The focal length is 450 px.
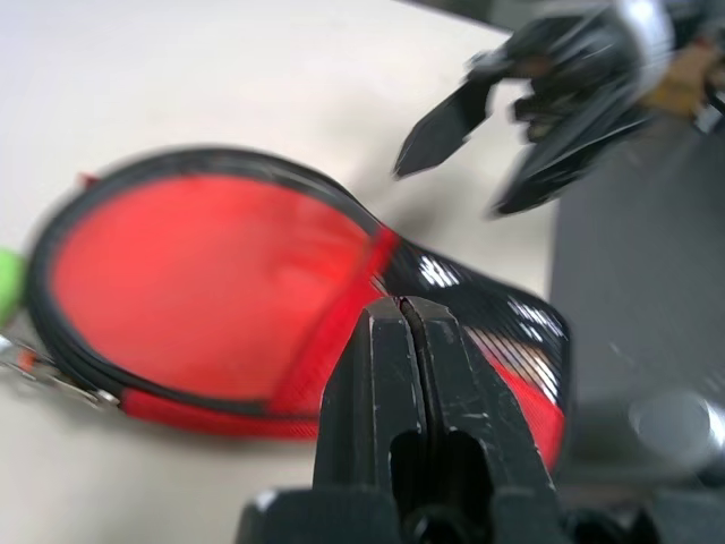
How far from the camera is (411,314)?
8.2 cm

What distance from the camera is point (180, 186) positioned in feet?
0.833

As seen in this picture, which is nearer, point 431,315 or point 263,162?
point 431,315

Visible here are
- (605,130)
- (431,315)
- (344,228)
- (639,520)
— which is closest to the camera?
(639,520)

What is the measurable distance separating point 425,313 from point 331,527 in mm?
42

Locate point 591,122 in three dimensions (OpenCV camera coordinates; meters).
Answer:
(0.094, -0.063, 0.183)

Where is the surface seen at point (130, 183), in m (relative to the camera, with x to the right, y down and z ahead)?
(-0.129, -0.050, 0.243)

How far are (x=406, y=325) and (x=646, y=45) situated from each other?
0.635 ft

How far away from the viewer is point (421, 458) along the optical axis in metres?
0.061

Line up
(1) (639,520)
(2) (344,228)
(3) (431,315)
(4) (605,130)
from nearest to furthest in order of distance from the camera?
(1) (639,520) → (3) (431,315) → (4) (605,130) → (2) (344,228)

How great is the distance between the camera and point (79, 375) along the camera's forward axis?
0.582ft

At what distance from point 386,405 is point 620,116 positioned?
184 mm

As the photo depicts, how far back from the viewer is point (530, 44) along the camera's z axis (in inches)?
8.04

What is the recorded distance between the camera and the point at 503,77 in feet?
0.716

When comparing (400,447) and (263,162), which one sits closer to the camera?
(400,447)

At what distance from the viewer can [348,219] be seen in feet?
0.868

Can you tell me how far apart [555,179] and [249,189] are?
17.1cm

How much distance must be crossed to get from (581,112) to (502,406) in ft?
0.539

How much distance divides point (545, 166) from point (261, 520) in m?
0.172

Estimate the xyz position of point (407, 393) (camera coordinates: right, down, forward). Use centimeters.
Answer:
(0.6, 1.7, 6.3)

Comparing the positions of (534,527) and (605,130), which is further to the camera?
(605,130)

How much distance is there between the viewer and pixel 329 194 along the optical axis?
10.82 inches

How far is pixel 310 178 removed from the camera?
0.935 ft
